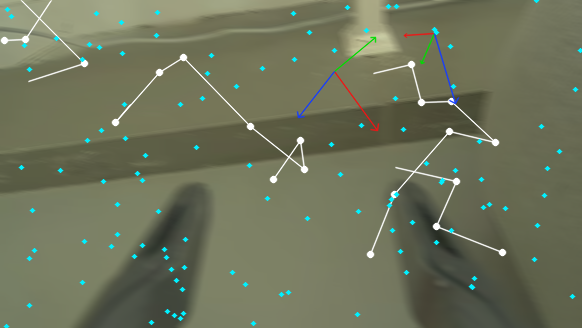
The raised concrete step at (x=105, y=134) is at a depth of 24.5 inches.
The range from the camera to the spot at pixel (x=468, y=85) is 23.7 inches.
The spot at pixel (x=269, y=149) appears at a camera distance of 24.9 inches.
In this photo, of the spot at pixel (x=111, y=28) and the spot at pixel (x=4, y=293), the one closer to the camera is the spot at pixel (x=4, y=293).
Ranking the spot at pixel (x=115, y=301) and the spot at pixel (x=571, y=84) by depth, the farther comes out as the spot at pixel (x=571, y=84).
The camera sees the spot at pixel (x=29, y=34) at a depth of 31.5 inches.
